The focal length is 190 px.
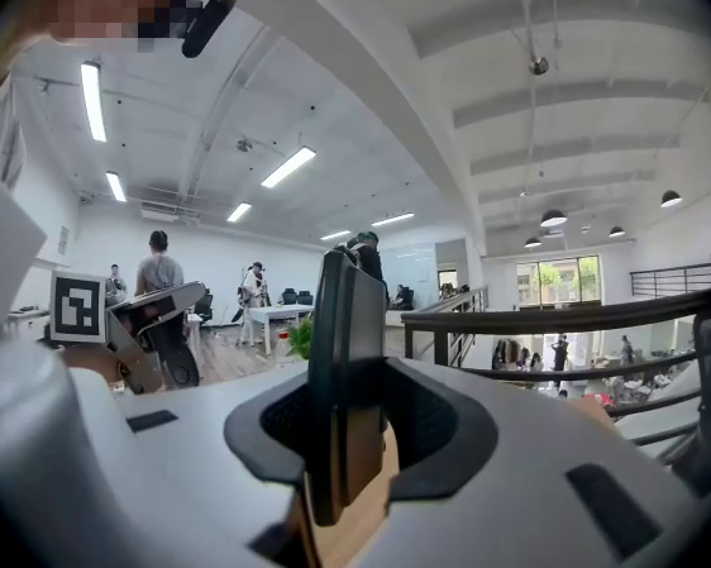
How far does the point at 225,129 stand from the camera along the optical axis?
2220mm

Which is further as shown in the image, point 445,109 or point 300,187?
point 300,187

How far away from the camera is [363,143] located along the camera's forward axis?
2975 millimetres

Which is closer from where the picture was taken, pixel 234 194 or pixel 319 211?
pixel 234 194

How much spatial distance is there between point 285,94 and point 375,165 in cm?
232.2

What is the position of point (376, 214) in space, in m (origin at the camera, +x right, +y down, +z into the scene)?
(0.734, -2.445, 6.415)

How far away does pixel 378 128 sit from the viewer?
258.8cm

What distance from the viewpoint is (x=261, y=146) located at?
2787 mm

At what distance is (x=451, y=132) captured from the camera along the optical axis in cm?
238.8

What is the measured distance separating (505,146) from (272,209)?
6404mm

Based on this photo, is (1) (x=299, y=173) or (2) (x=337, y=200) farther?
(2) (x=337, y=200)

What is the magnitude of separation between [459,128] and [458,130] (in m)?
0.236

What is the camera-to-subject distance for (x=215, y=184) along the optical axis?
3.783 m

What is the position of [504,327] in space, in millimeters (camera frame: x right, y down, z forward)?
(535, 166, 584)

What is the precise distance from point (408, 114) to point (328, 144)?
8.955 ft

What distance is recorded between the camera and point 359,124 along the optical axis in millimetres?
2506

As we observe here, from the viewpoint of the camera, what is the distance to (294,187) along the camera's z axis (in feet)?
14.553

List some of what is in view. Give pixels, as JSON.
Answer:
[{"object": "calculator", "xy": [343, 324]}]
